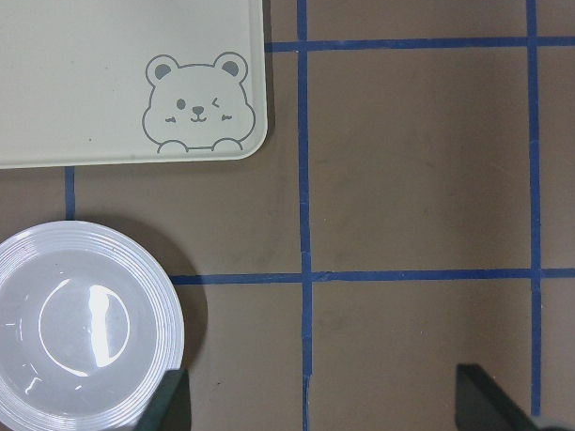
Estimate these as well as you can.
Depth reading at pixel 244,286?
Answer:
45.3 centimetres
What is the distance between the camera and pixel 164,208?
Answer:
45.3 centimetres
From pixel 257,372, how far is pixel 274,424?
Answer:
5.8 centimetres
